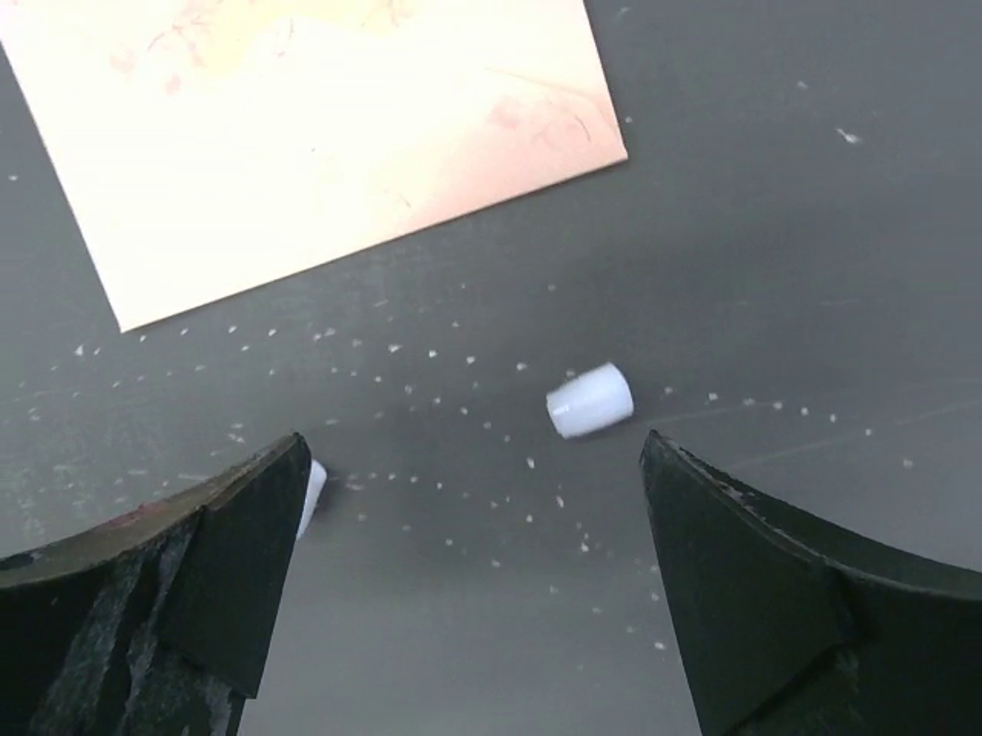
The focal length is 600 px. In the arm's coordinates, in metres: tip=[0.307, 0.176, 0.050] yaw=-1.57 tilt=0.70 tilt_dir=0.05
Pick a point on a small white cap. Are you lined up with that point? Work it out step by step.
Small white cap: at (594, 399)
Going straight down, the gripper lands at: (482, 416)
Error right in the image ≈ 0.032 m
Error up in the image ≈ 0.009 m
Image right, in the arm's axes = (cos(yaw), sin(yaw)) = (cos(-1.57), sin(-1.57)) = (0.001, -1.000)
Image up, in the arm's axes = (-sin(yaw), cos(yaw)) = (1.000, 0.001)
Move = error right × image right + error up × image up = 0.032 × (0.001, -1.000) + 0.009 × (1.000, 0.001) = (0.009, -0.032) m
Goal = tip + move = (0.307, 0.176) + (0.009, -0.032) = (0.316, 0.144) m
Distance to move = √(0.009² + (-0.032)²) = 0.033 m
Lined up (within 0.02 m)? 0.033 ≥ 0.02, so no
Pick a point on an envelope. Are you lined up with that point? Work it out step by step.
Envelope: at (240, 144)
Going straight down, the gripper lands at: (482, 416)
Error right in the image ≈ -0.071 m
Error up in the image ≈ 0.080 m
Image right, in the arm's axes = (cos(yaw), sin(yaw)) = (cos(-1.57), sin(-1.57)) = (0.001, -1.000)
Image up, in the arm's axes = (-sin(yaw), cos(yaw)) = (1.000, 0.001)
Move = error right × image right + error up × image up = -0.071 × (0.001, -1.000) + 0.080 × (1.000, 0.001) = (0.080, 0.071) m
Goal = tip + move = (0.307, 0.176) + (0.080, 0.071) = (0.387, 0.247) m
Distance to move = √(0.080² + 0.071²) = 0.107 m
Lined up (within 0.02 m)? 0.107 ≥ 0.02, so no
